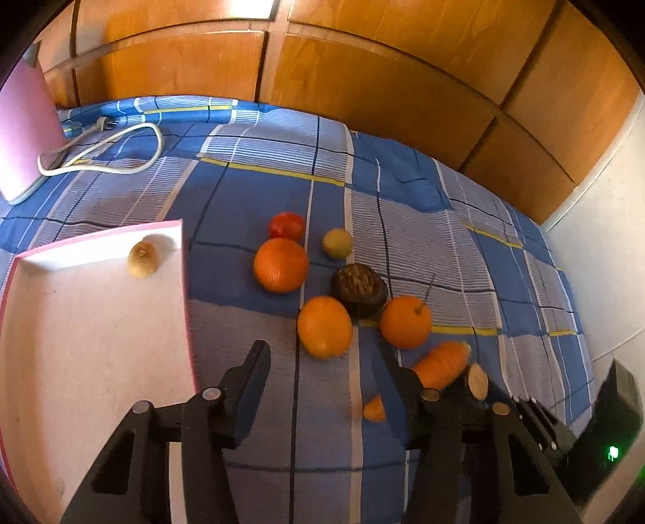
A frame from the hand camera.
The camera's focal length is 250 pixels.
**Question:** What is the depth separation between the small yellow-green fruit at pixel (337, 243) and the spot at pixel (528, 327), the farther of the two in inches? Tell me briefly.
**Answer:** 1.5 inches more distance.

**Question:** What is the depth separation between the orange at pixel (325, 327) and the spot at pixel (223, 272), the farther of the two in inches? Tell me briefly.
**Answer:** 1.0 inches more distance.

**Question:** What is the depth separation between the small kiwi-like fruit at pixel (142, 258) and the red tomato at pixel (287, 227), the farther of the two in inches? Tell me briefly.
**Answer:** 2.0 inches more distance.

**Question:** What is the depth separation between the spot at pixel (136, 376) and the spot at pixel (408, 90), the farther of the two in inches? Tell me briefly.
**Answer:** 6.3 inches more distance.

**Question:** Is it the spot at pixel (464, 210) or the dark brown fruit at pixel (360, 288) that's farther from the camera? Tell me briefly.
**Answer:** I'd go with the spot at pixel (464, 210).

**Question:** In this picture, how far from the camera is the spot at pixel (456, 127) in inches? Tell me briefly.
**Answer:** Roughly 12.6 inches from the viewpoint.

**Question:** camera to the spot at pixel (252, 283) distance pls
Use inches. Tell me briefly.
**Answer:** The spot at pixel (252, 283) sits about 7.0 inches away.

